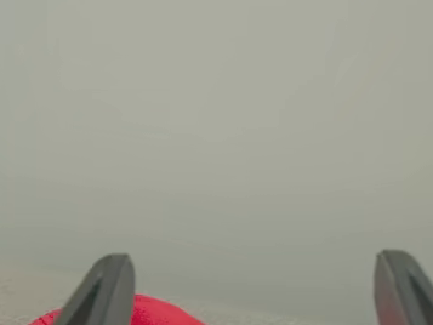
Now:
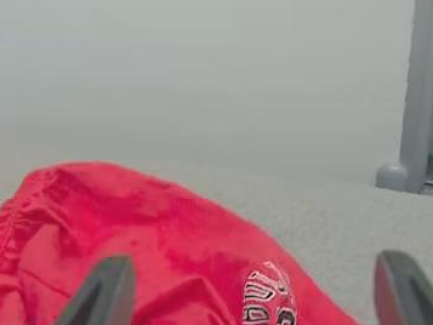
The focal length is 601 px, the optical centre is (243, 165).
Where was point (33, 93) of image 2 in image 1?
[55, 221]
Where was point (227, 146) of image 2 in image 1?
[257, 286]
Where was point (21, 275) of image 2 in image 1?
out of view
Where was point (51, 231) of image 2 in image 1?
out of view
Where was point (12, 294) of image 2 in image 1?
out of view
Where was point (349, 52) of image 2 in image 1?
[394, 193]
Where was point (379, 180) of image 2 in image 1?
out of view
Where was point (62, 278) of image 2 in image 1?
out of view
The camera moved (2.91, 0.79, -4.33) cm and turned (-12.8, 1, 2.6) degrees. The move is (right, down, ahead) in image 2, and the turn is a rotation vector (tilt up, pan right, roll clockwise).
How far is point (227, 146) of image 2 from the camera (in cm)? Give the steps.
In image 1: (257, 286)
Lens distortion: small
Corrected for the turn = (257, 286) rotated by (12.8, -1, -2.6) degrees = (249, 150)
Shift in x = 249 - 227 = 22 px
Pixels from centre = 249 - 243 = 6 px
Depth = (focal length * move right - pixels from centre * move ahead) / shift = (601 * 2.91 - 6 * (-4.33)) / 22 = (1748.91 - (-25.98)) / 22 = 1774.89 / 22 = 80.7 cm
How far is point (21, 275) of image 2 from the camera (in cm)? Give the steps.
In image 1: out of view, so can't triangulate
Depth by eye ≈ 30.4 cm
